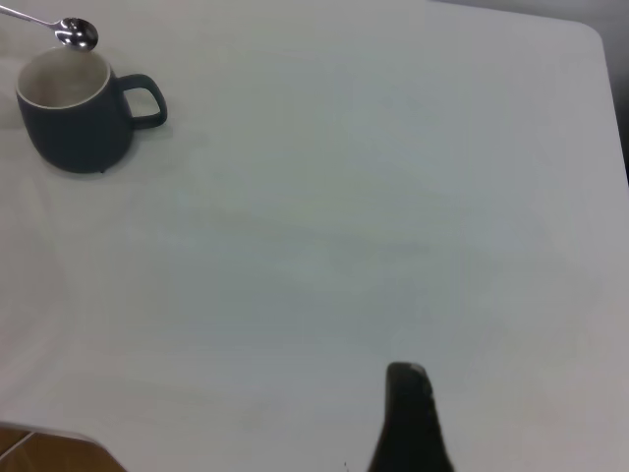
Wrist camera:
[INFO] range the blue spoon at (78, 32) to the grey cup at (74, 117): 3 inches
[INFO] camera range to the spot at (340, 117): 24 inches
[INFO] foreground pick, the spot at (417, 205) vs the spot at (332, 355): the spot at (332, 355)
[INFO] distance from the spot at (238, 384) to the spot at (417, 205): 9 inches
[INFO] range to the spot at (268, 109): 24 inches
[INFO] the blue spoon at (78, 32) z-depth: 21 inches
